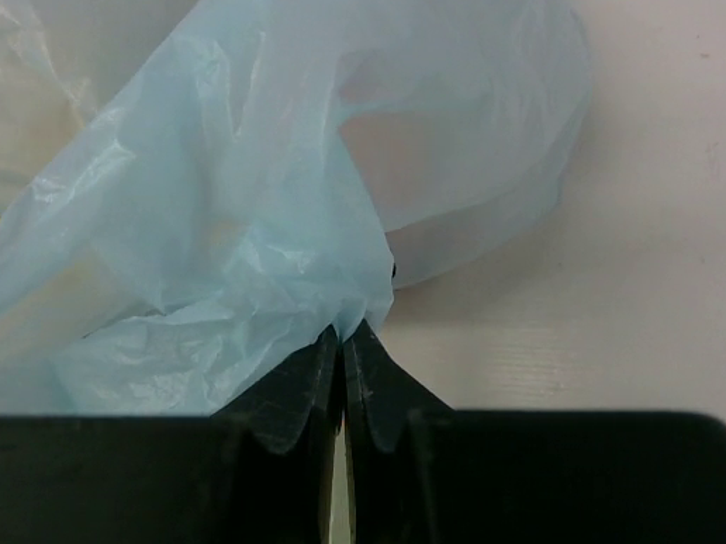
> Identify whichever of the spot at (618,398) and the spot at (301,381) lies farther from the camera.
spot at (618,398)
> The spot at (642,363) is how far from the camera (mm)? Leave out the unit.
240
> whats closer to the camera the spot at (692,280) or the spot at (325,347)
spot at (325,347)
> What's the 3D distance the spot at (301,381) to the spot at (325,347) (mm)? Leave out the unit.
20
> From the spot at (692,280), how far is the spot at (432,263) (mm)? Leave out the unit.
111
